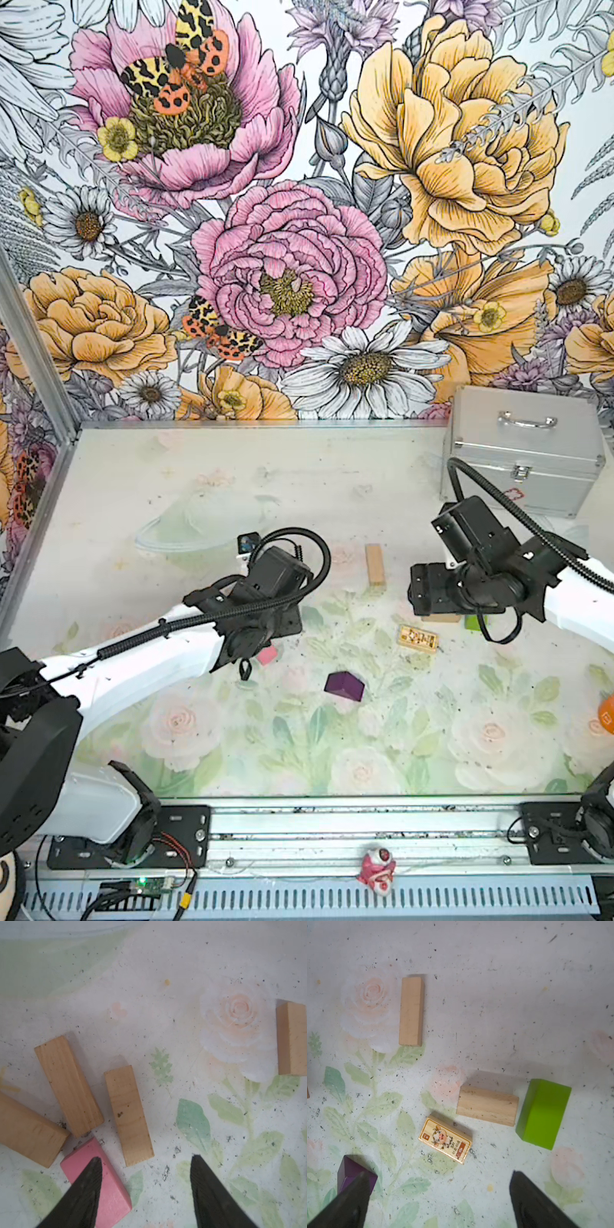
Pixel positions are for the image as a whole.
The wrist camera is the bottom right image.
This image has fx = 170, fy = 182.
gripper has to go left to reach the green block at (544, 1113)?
No.
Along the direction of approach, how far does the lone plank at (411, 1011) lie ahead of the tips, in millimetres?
159 millimetres.
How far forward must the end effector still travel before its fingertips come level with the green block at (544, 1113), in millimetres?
75 millimetres.
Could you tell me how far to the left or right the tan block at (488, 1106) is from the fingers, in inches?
Right: 2.0 inches.
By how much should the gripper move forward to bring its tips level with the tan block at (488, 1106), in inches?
3.4 inches.
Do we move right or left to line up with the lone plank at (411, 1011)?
Left.
